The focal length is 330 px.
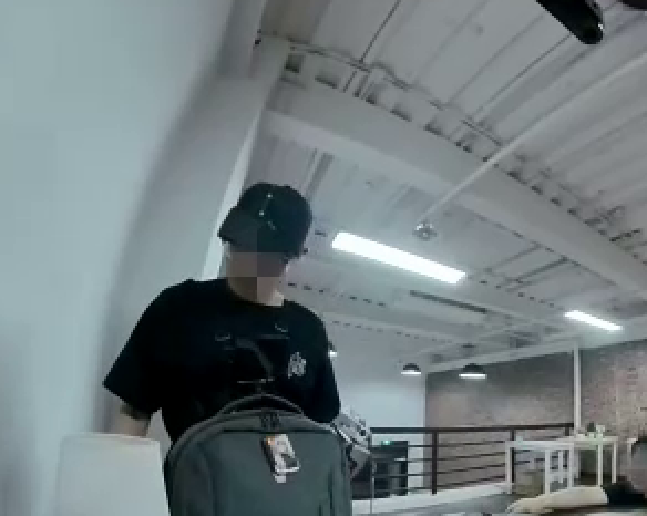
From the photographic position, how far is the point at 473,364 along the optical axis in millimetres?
4563

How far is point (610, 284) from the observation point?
3328 millimetres

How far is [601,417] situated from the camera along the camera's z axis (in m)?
3.426

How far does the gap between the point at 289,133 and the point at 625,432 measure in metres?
5.502

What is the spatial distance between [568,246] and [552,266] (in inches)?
47.86

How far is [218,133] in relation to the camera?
158.6 cm

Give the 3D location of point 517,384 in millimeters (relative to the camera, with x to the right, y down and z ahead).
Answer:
(2882, 1891, 4267)

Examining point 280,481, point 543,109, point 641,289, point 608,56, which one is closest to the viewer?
point 280,481

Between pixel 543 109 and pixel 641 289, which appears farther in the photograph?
pixel 641 289

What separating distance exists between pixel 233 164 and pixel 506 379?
4.815m

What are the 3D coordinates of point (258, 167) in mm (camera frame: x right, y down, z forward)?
(-560, -757, 3069)

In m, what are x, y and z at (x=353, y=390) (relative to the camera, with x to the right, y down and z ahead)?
(0.354, 1.950, 4.824)

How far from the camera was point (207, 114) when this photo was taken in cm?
160.6

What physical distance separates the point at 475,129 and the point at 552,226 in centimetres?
106.1

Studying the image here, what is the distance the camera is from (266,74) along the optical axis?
1804 mm

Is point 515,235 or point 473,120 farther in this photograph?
point 515,235

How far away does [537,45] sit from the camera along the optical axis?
4.847 ft

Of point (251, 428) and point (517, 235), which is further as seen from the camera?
point (517, 235)

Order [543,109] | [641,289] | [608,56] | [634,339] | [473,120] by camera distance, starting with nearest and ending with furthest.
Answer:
[608,56]
[543,109]
[473,120]
[641,289]
[634,339]

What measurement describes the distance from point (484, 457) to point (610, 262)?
326.5cm

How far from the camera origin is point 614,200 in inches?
85.61

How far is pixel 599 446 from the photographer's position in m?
2.804

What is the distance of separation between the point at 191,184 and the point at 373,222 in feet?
7.569
